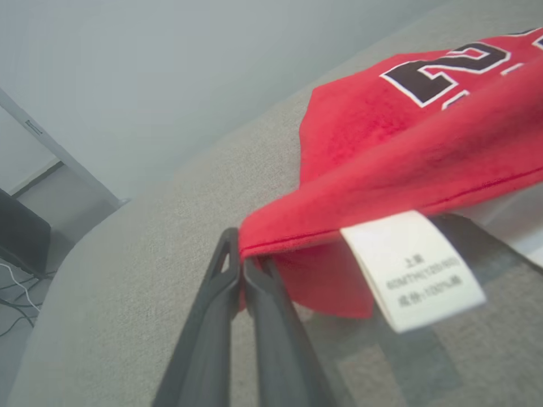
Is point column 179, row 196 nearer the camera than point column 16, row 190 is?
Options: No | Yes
Yes
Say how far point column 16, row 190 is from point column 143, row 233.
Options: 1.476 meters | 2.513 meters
2.513 meters
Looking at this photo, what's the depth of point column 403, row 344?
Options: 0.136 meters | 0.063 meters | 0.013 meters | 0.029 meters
0.136 meters
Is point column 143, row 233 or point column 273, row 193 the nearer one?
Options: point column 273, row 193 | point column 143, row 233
point column 273, row 193
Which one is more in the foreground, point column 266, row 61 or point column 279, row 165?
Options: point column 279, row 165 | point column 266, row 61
point column 279, row 165
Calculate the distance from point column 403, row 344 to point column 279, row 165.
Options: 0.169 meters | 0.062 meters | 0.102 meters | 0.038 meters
0.169 meters
